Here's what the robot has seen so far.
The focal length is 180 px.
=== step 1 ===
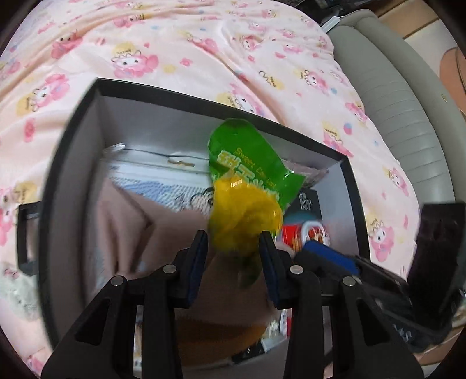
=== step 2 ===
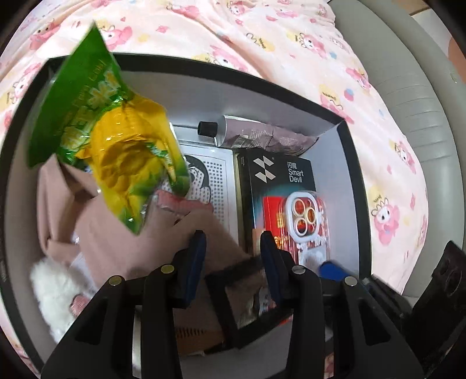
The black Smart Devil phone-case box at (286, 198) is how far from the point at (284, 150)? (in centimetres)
5.4 centimeters
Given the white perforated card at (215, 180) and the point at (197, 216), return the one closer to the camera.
the point at (197, 216)
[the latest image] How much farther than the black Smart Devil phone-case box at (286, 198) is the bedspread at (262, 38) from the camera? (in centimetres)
8.2 centimeters
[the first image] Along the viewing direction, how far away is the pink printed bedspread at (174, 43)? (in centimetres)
25.0 centimeters
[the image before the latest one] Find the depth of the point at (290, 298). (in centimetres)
6.3 centimeters
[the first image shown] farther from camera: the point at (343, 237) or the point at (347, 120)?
the point at (347, 120)
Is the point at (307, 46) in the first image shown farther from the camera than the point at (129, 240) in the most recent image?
yes
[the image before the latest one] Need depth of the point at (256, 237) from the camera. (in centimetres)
12.6 centimeters
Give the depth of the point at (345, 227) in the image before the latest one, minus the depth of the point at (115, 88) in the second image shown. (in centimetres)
14.6 centimeters
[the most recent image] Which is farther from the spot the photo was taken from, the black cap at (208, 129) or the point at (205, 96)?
the black cap at (208, 129)
